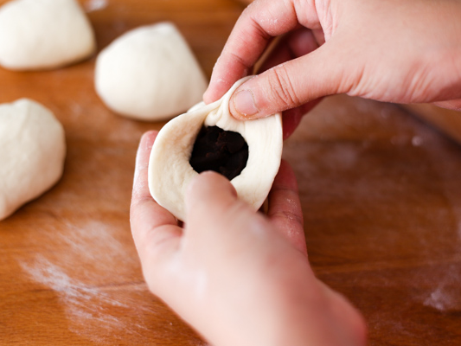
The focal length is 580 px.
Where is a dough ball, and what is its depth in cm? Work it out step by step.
Pixel: (184, 139)
Edge pixels: (148, 169), (281, 139)
Apparent size = √((281 - 148)² + (169 - 139)²) = 136 px
Actual size ≈ 7.1 cm
Depth = focal length × actual size / apparent size = 580 × 7.1 / 136 = 30.3 cm
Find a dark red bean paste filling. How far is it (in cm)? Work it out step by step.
Pixel: (220, 152)
Edge pixels: (193, 146), (246, 158)
Apparent size = √((246 - 193)² + (158 - 146)²) = 54 px
Actual size ≈ 2.9 cm
Depth = focal length × actual size / apparent size = 580 × 2.9 / 54 = 31.1 cm
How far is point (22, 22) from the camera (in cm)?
41.2
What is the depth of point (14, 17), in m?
0.41
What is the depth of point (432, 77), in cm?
27.8
